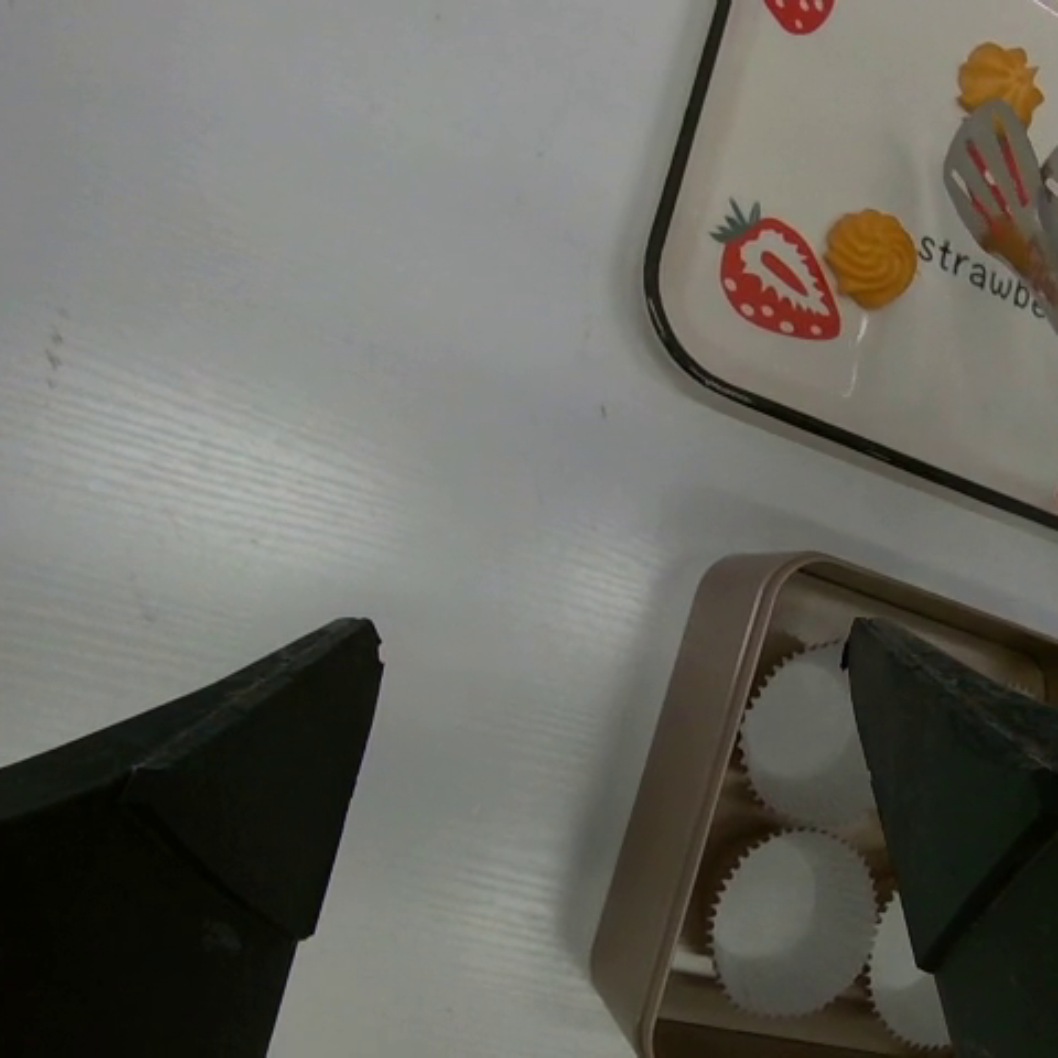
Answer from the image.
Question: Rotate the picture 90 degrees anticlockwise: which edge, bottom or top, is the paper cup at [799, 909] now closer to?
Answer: Top.

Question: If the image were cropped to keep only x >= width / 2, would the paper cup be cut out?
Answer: No.

